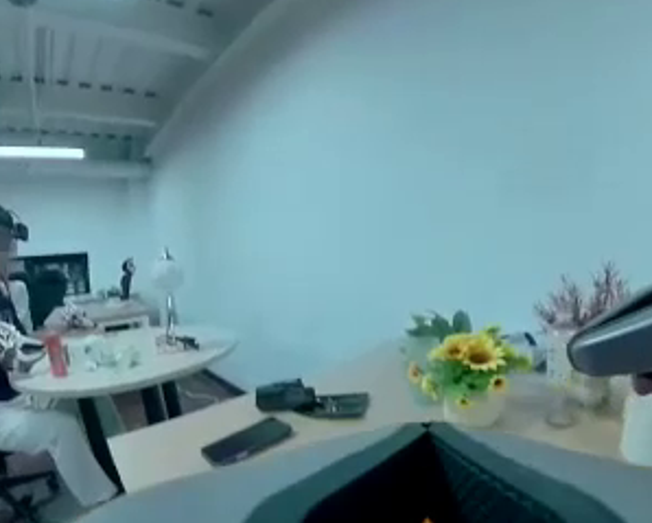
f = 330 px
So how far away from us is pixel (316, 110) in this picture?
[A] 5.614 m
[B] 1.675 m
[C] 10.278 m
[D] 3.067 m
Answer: B
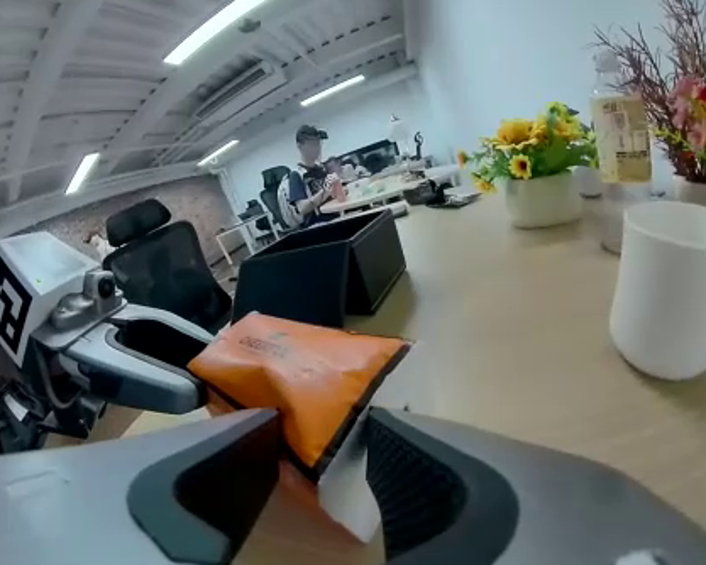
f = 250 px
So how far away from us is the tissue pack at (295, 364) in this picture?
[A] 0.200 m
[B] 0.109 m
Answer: B
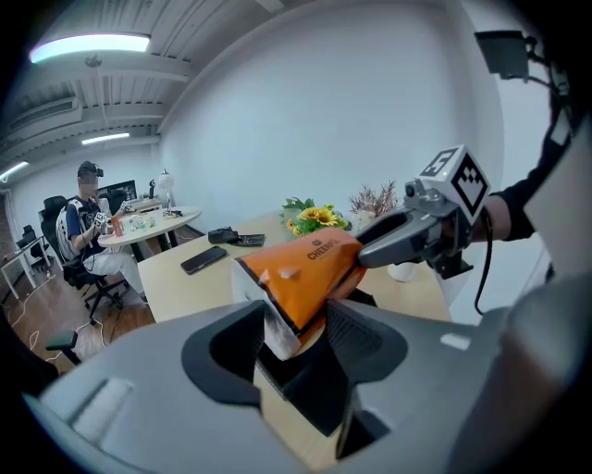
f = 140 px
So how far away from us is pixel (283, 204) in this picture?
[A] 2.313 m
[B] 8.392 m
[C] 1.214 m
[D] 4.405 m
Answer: C
